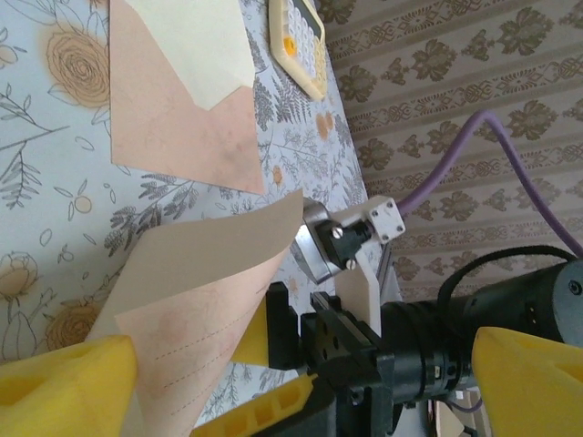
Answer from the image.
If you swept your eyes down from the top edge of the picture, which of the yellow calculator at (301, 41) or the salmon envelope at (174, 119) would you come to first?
the yellow calculator
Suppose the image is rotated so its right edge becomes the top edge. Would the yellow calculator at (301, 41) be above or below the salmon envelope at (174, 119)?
above
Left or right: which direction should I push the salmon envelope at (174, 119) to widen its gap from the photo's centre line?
left
